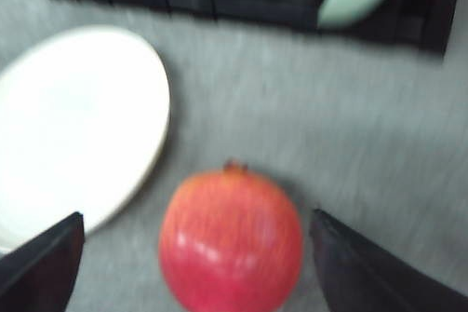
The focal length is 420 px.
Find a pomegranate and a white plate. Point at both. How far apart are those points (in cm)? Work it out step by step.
Pomegranate: pixel (230, 237), depth ≈ 19.7 cm
White plate: pixel (62, 138), depth ≈ 36.4 cm
Gap across the image ≈ 13.7 cm
Depth gap = 36.4 - 19.7 = 16.7 cm
Straight-line distance = sqrt(gap across the image^2 + depth gap^2) = sqrt(13.7^2 + 16.7^2) = 21.6 cm
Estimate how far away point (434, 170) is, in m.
0.246
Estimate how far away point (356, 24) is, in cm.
29.1
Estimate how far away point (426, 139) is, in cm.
25.6
